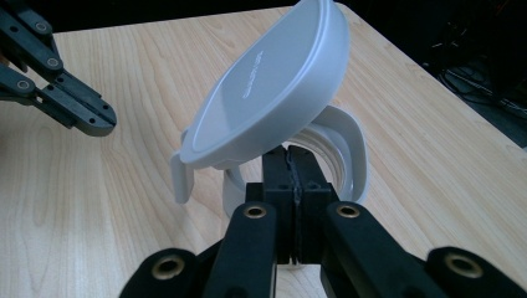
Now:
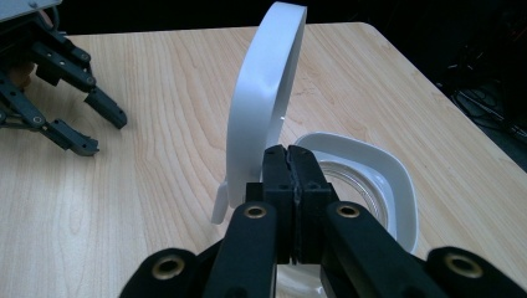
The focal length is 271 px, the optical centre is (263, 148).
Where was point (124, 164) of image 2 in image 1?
[90, 155]
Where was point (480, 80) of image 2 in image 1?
[466, 56]
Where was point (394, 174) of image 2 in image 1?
[347, 130]
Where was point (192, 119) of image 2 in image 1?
[159, 107]
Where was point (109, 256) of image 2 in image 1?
[76, 244]
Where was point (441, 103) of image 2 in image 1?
[415, 73]
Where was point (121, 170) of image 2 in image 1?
[87, 161]
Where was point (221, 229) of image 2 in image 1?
[191, 210]
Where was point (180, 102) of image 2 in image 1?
[147, 91]
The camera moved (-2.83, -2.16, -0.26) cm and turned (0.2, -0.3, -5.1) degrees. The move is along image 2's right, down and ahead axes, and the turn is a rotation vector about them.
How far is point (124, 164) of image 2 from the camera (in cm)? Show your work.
Same point in image 1: (90, 155)
Lens distortion: small
Corrected for the turn = (90, 155) rotated by (-0.2, 0.3, 5.1) degrees = (92, 141)
Disparity in x = 92 - 124 = -32 px
Pixels from centre = 92 - 263 = -171 px
Depth = (focal length * move right - pixels from centre * move ahead) / disparity = (271 * (-2.83) - (-171) * (-0.26)) / (-32) = (-766.93 - 44.46) / (-32) = -811.39 / (-32) = 25.4 cm
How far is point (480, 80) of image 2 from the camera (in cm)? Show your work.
Same point in image 1: (466, 56)
Lens distortion: small
Corrected for the turn = (466, 56) rotated by (-0.2, 0.3, 5.1) degrees = (475, 75)
Disparity in x = 475 - 480 = -5 px, too small to triangulate
Depth by eye ~ 159.7 cm
